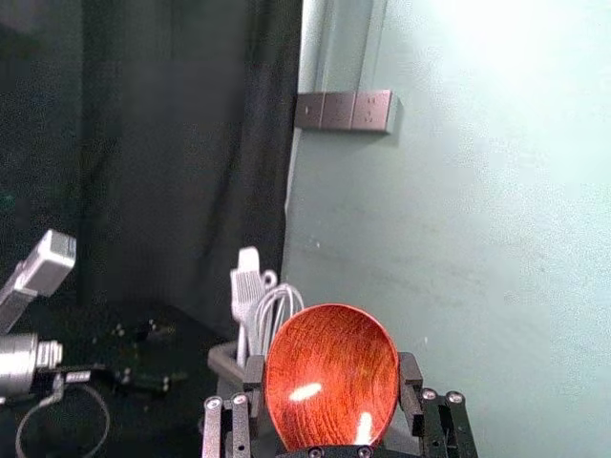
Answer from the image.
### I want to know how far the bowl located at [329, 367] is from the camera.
16.6 cm

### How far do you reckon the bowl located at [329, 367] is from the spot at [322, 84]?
89.8 cm

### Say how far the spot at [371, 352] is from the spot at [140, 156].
77.6 cm

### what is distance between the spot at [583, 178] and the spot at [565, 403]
39.7 cm

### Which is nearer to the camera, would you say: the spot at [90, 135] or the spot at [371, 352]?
The spot at [371, 352]

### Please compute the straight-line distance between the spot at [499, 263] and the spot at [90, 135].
83.3 cm

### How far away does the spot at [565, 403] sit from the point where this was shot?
66.2 cm

